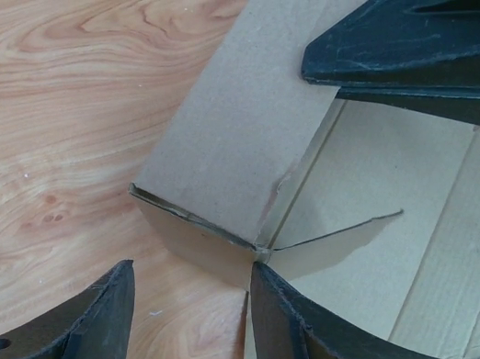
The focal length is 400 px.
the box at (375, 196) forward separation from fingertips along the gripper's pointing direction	9.2 centimeters
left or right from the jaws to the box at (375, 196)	right
